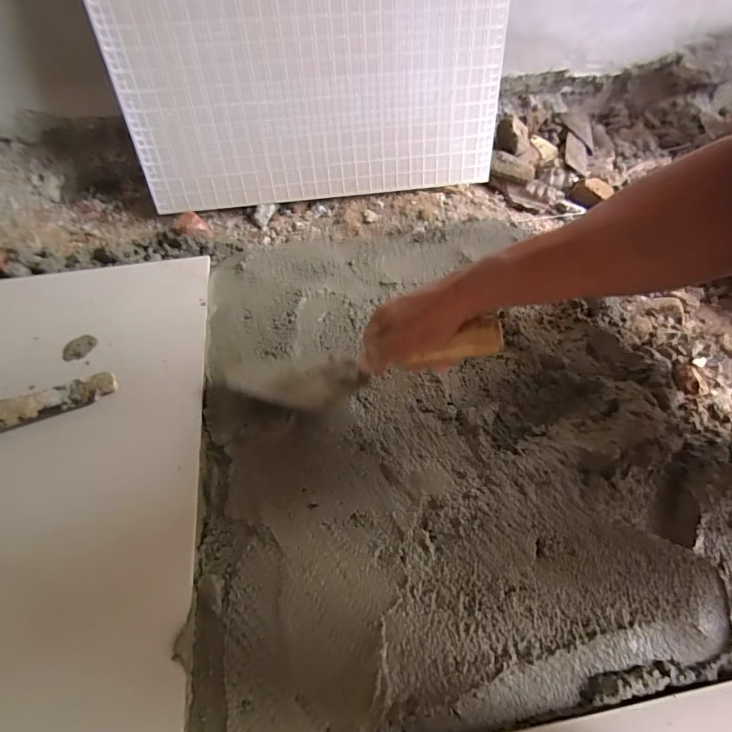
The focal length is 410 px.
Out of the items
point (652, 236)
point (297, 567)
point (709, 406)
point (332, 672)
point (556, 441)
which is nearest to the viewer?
point (652, 236)

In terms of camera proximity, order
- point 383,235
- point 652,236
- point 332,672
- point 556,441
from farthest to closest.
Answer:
1. point 383,235
2. point 556,441
3. point 332,672
4. point 652,236

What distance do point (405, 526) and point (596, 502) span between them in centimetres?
19.2

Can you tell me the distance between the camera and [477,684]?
33.7cm

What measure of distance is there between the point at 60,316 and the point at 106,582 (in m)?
0.349

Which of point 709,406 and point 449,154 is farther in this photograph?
point 449,154

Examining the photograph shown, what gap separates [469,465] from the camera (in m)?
0.426

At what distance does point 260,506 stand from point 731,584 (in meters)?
0.447

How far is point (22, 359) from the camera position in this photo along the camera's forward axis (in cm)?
51.0

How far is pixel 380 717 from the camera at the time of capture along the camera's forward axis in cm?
32.5

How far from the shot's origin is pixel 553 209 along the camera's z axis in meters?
0.750

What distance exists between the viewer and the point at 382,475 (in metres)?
0.430

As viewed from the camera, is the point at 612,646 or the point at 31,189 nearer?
the point at 612,646

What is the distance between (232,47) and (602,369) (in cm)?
67.8

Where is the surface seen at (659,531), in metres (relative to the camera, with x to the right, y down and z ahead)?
(0.287, 0.162, 0.401)

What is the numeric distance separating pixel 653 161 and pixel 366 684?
0.982 m

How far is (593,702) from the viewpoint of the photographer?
1.093ft

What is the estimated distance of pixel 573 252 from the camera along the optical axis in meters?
0.297

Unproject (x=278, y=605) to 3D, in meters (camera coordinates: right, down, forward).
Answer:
(-0.079, 0.216, 0.370)

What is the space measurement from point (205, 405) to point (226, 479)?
0.099 meters

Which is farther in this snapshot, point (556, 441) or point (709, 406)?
point (709, 406)

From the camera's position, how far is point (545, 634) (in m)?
0.356

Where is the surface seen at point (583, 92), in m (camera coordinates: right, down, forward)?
(0.456, -0.572, 0.858)
